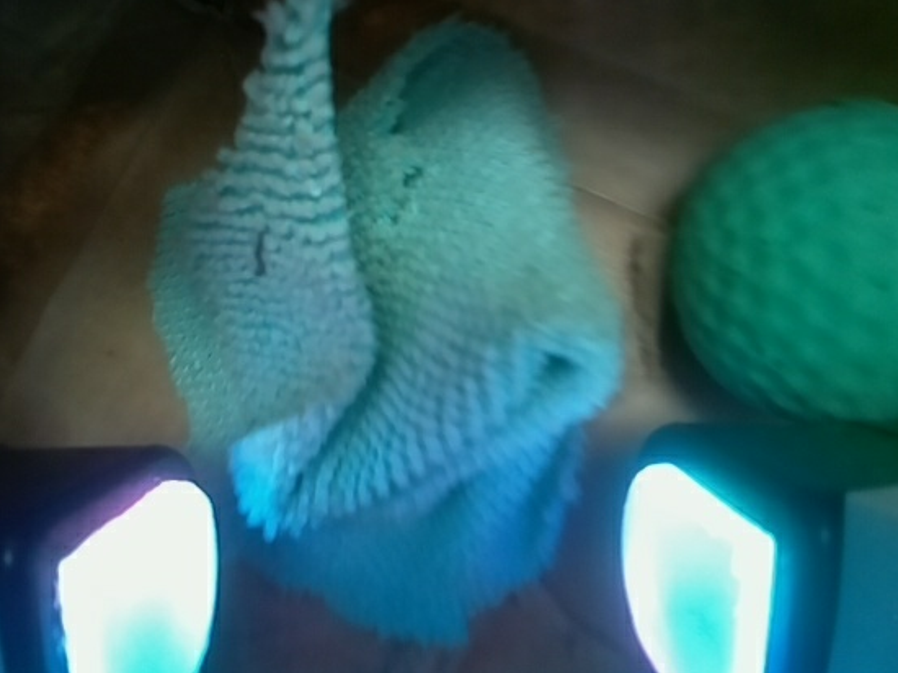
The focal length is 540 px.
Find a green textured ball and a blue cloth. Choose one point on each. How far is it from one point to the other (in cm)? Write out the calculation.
Green textured ball: pixel (809, 260), depth ~ 5.6 cm
Blue cloth: pixel (392, 317), depth ~ 6.0 cm
Gap in the image plane ~ 4.6 cm
Depth gap = 6.0 - 5.6 = 0.4 cm
Total distance = sqrt(gap in the image plane**2 + depth gap**2) = sqrt(4.6**2 + 0.4**2) = 4.6 cm
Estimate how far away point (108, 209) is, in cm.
9.6
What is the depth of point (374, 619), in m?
0.078
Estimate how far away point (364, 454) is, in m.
0.062
